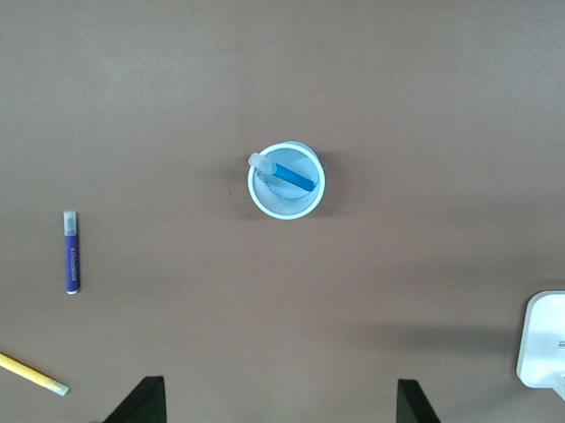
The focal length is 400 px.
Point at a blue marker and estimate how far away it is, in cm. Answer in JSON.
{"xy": [71, 246], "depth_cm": 58.7}
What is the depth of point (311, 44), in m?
0.505
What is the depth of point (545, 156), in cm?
54.1
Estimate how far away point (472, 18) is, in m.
0.492
